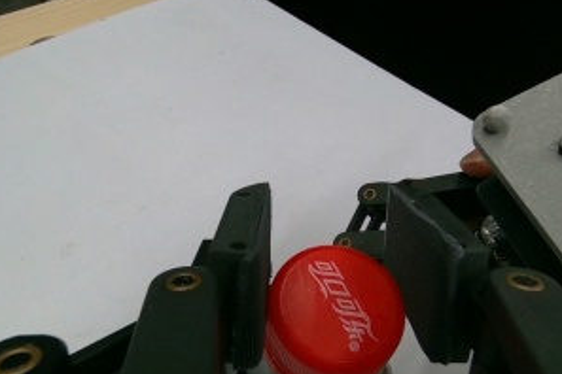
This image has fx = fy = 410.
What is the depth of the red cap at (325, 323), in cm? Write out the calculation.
Physical size ≈ 2.9 cm
Opposite edges: (267, 320), (401, 329)
Apparent size = √((401 − 267)² + (329 − 320)²) = 134 px
Depth = focal length × physical size ÷ apparent size = 410 × 2.9 ÷ 134 = 8.9 cm
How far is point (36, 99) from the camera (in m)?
0.360
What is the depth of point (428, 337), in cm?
9.0
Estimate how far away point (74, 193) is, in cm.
31.2
